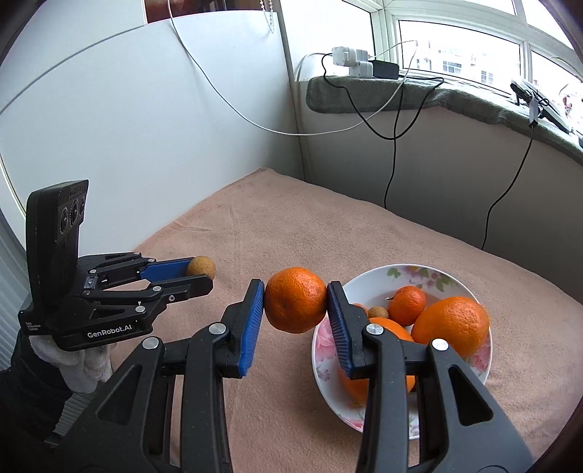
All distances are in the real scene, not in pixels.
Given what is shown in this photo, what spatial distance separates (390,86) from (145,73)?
434 mm

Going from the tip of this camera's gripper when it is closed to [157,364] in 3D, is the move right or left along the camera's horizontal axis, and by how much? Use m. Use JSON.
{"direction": "left", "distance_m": 0.047}

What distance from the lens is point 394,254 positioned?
0.271 metres

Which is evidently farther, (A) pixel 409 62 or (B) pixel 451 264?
(A) pixel 409 62

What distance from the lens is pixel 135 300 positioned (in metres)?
0.122

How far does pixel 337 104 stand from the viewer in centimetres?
42.5

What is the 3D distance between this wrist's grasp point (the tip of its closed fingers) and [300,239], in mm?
193

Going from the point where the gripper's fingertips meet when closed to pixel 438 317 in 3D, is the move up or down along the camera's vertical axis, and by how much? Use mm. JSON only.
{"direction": "down", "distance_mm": 31}

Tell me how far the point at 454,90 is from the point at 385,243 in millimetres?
302

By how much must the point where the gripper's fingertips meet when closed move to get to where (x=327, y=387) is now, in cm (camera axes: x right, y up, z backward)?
(2.6, -9.0, -1.6)

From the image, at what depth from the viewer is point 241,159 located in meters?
0.467

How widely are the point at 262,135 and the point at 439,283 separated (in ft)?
1.500

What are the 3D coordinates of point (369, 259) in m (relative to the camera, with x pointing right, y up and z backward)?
(0.098, -0.038, -0.274)

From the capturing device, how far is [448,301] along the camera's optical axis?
142 mm

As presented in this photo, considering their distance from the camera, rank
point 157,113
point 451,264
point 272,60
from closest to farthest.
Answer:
point 451,264 < point 157,113 < point 272,60

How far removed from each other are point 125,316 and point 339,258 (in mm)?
244

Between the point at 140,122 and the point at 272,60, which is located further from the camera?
the point at 272,60

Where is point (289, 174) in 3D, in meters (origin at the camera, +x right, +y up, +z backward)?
(-0.009, 0.151, -0.603)

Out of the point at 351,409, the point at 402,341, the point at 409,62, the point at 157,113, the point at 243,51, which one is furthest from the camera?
the point at 409,62

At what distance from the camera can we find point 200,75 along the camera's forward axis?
0.313 metres

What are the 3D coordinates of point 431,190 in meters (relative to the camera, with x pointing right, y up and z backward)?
(0.275, 0.078, -0.380)

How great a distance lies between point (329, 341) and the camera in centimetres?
18.1

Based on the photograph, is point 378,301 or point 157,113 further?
point 157,113

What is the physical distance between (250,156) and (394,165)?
312mm

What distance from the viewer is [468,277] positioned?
0.713 feet

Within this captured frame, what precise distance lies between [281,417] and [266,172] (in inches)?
18.09

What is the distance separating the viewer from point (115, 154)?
262mm
